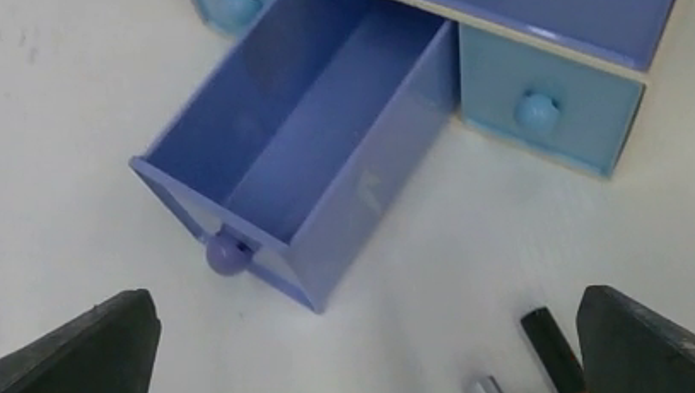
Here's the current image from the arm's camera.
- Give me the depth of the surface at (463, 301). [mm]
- The surface at (463, 301) sits about 318 millimetres away.
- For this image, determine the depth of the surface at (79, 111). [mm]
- Depth: 393 millimetres.
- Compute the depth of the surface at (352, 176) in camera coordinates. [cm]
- Somewhere near 27.8 centimetres.
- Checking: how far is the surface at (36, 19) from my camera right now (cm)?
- About 42.7 centimetres from the camera.
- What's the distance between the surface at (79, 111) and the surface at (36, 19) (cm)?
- I get 7.5 centimetres.
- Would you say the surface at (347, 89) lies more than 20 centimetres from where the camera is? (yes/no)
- Yes.
